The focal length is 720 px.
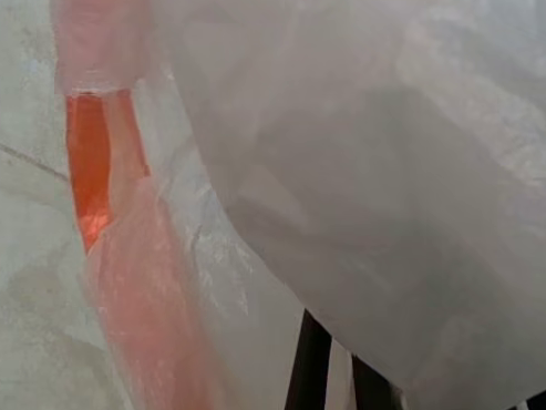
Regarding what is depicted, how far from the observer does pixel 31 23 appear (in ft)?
1.16

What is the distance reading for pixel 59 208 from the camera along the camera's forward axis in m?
0.37

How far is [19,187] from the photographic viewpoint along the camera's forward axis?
1.214 feet

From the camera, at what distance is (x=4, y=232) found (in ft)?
1.24
